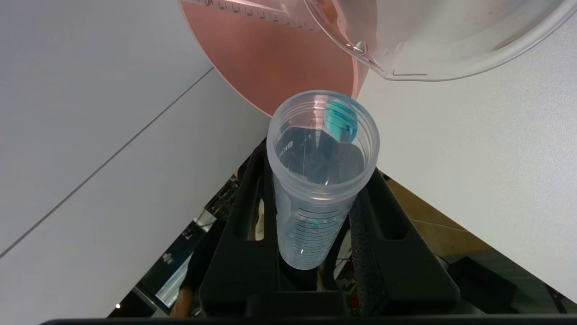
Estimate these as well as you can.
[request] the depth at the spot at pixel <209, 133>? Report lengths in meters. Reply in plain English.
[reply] 0.517 m.
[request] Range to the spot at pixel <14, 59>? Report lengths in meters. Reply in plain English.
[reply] It's 0.204 m away.
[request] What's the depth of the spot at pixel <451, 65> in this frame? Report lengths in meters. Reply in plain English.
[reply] Somewhere near 0.094 m.
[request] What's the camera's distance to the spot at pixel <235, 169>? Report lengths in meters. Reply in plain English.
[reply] 0.736 m.
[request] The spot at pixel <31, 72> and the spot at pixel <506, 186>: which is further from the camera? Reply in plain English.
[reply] The spot at pixel <506, 186> sits farther back.
